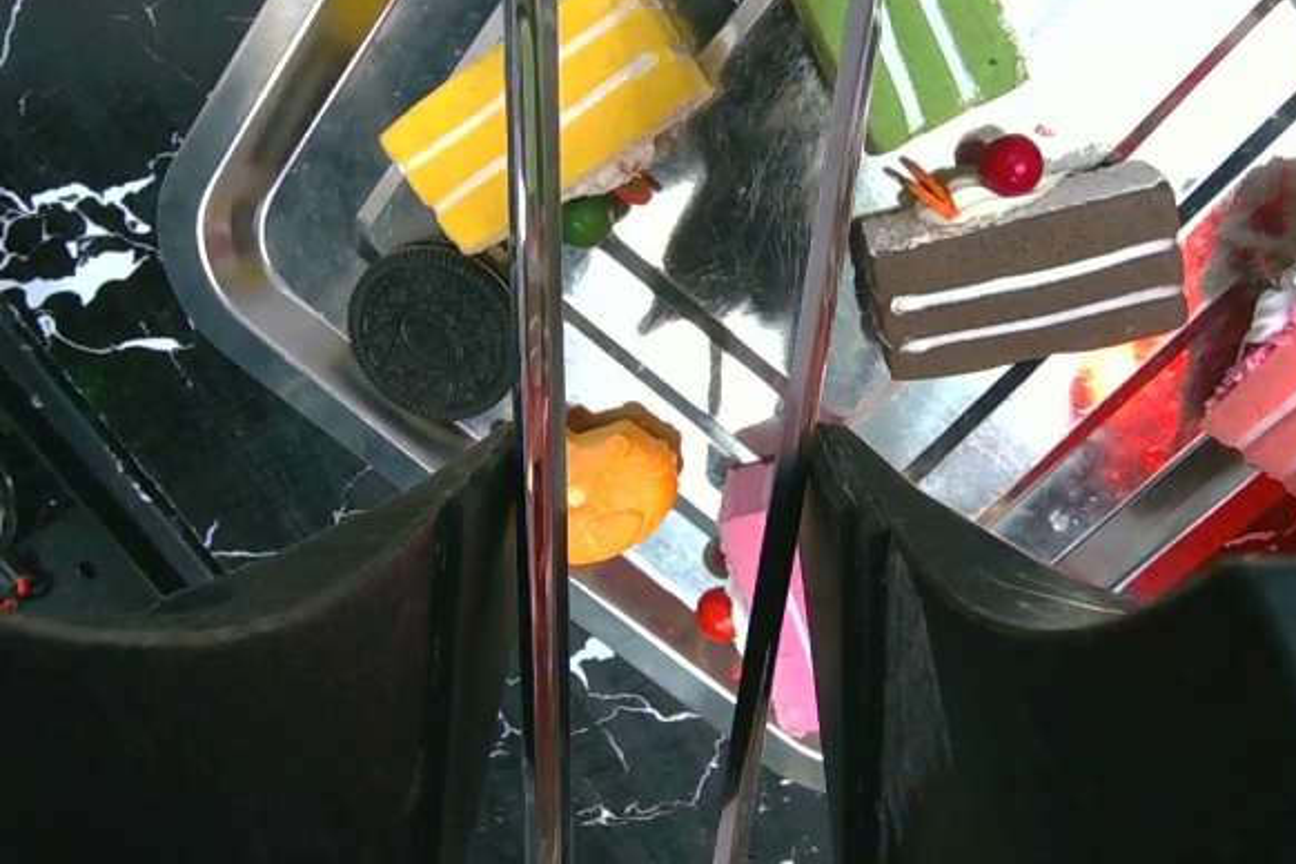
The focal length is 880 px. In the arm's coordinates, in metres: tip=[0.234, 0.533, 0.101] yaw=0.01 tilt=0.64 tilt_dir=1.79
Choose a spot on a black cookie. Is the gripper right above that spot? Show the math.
Black cookie: at (428, 332)
Spot straight below the gripper: (719, 329)
Error right in the picture ~ -0.070 m
Error up in the picture ~ 0.000 m
Picture right, in the arm's axes = (cos(yaw), sin(yaw)) = (cos(0.01), sin(0.01)) = (1.000, 0.010)
Picture up, in the arm's axes = (-sin(yaw), cos(yaw)) = (-0.010, 1.000)
Move = error right * picture right + error up * picture up = -0.070 * (1.000, 0.010) + 0.000 * (-0.010, 1.000) = (-0.070, -0.001) m
Goal = tip + move = (0.234, 0.533) + (-0.070, -0.001) = (0.164, 0.532) m
Length of the move = sqrt((-0.070)**2 + (-0.001)**2) = 0.070 m
Lined up (within 0.02 m)? 0.070 >= 0.02, so no
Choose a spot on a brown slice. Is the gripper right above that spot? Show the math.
Brown slice: at (1025, 272)
Spot straight below the gripper: (719, 329)
Error right in the picture ~ 0.067 m
Error up in the picture ~ 0.021 m
Picture right, in the arm's axes = (cos(yaw), sin(yaw)) = (cos(0.01), sin(0.01)) = (1.000, 0.010)
Picture up, in the arm's axes = (-sin(yaw), cos(yaw)) = (-0.010, 1.000)
Move = error right * picture right + error up * picture up = 0.067 * (1.000, 0.010) + 0.021 * (-0.010, 1.000) = (0.067, 0.022) m
Goal = tip + move = (0.234, 0.533) + (0.067, 0.022) = (0.301, 0.555) m
Length of the move = sqrt(0.067**2 + 0.022**2) = 0.071 m
Lined up (within 0.02 m)? 0.071 >= 0.02, so no
